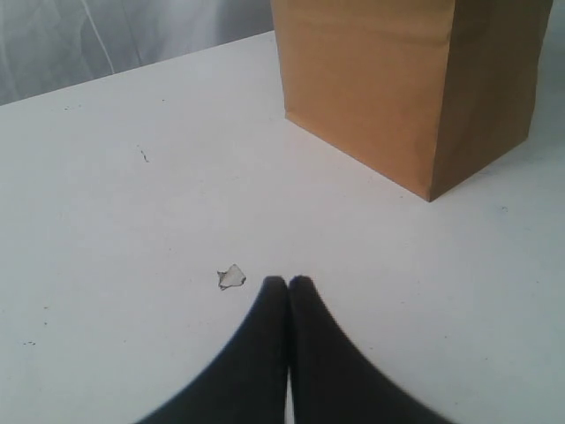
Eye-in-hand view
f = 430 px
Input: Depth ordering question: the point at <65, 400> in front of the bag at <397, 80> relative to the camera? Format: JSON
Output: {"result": true}
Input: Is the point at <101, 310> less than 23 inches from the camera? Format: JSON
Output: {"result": true}
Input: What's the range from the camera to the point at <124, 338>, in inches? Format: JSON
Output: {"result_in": 11.5}
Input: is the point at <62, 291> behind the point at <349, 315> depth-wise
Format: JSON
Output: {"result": true}
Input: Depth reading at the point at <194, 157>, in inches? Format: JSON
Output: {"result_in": 18.2}
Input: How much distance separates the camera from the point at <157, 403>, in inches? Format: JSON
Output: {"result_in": 9.9}
